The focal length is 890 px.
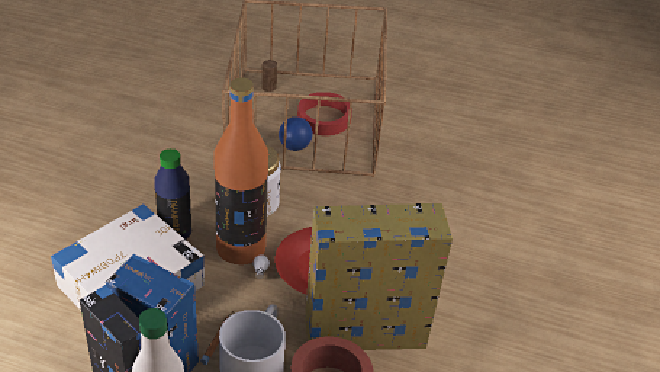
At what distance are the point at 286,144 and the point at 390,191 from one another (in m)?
0.191

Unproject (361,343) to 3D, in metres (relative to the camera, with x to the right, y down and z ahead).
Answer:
(0.043, 0.213, 1.215)

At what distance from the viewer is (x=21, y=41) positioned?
1.732m

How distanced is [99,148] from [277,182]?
0.345 metres

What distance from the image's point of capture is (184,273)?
1236mm

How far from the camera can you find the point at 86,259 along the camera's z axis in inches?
48.15

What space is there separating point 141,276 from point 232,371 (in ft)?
0.565

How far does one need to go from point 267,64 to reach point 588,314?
700mm

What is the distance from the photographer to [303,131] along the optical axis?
4.909 feet

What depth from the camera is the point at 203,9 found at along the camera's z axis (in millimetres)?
1855

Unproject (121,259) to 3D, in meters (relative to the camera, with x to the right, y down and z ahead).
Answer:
(-0.293, 0.103, 1.228)

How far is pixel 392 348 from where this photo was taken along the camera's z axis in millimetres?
1228

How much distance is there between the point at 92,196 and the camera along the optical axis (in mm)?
1412

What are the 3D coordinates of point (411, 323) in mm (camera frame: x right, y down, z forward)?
(107, 182, 1196)

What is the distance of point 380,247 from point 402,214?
0.056 metres

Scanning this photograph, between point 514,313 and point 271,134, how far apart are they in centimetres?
52.2

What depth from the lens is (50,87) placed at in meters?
1.624

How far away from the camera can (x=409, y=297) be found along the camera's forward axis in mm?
1159
